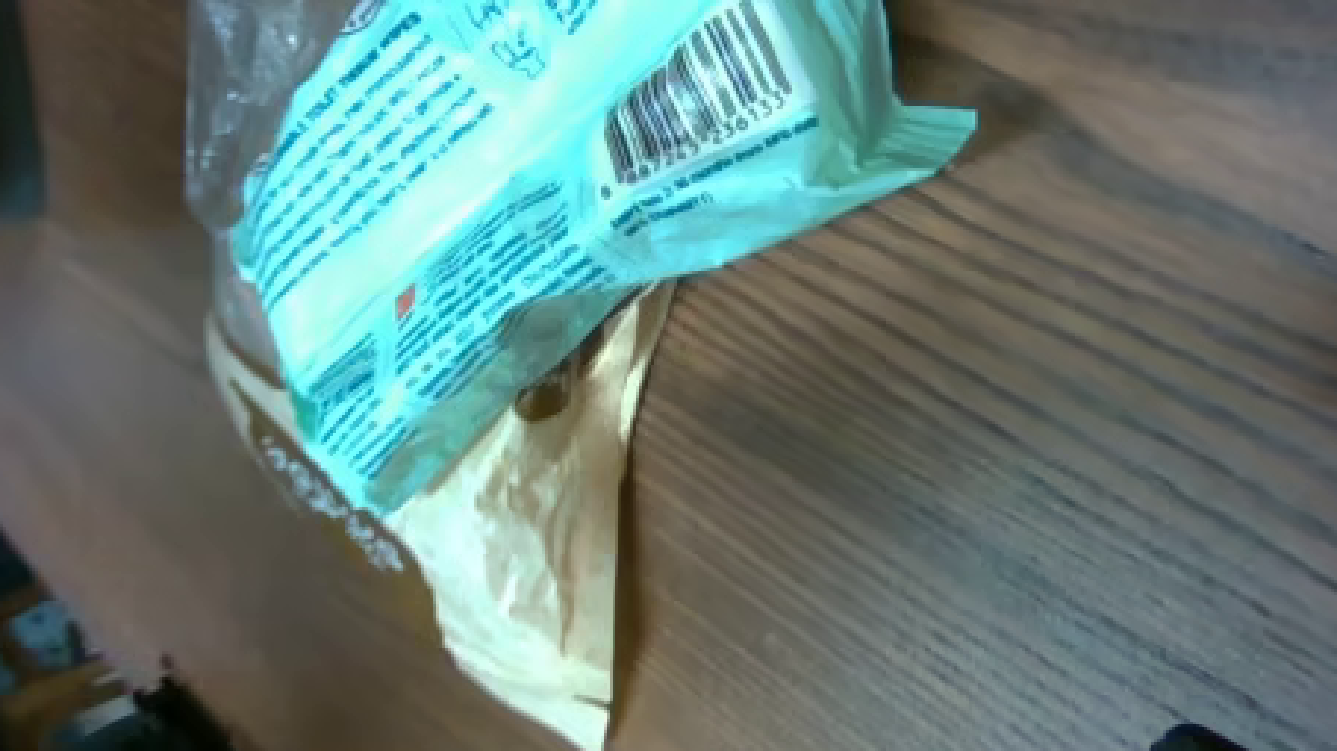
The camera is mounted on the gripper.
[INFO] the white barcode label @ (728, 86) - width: 0.013 m
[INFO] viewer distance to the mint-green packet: 0.125 m
